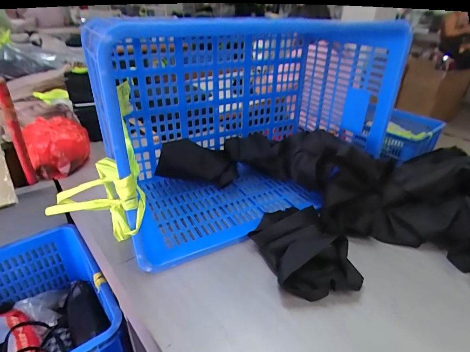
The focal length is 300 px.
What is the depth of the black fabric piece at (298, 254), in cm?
56.8
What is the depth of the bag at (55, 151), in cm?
87.4
